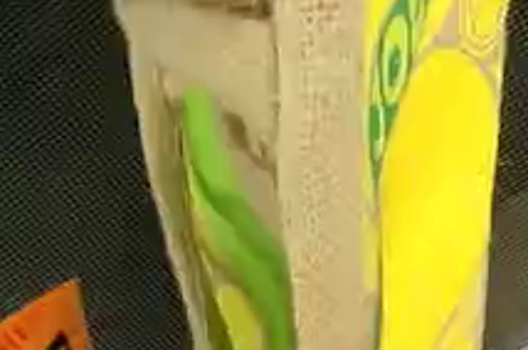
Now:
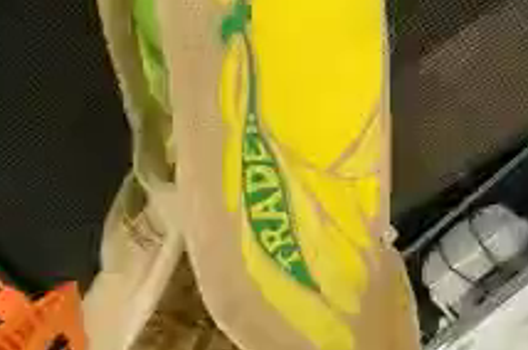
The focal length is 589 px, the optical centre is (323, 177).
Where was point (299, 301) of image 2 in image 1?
out of view
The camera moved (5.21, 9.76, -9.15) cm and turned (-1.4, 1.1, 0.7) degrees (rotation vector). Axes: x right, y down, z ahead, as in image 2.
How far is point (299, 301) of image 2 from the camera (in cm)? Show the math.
In image 1: out of view, so can't triangulate
Depth ≈ 29.6 cm
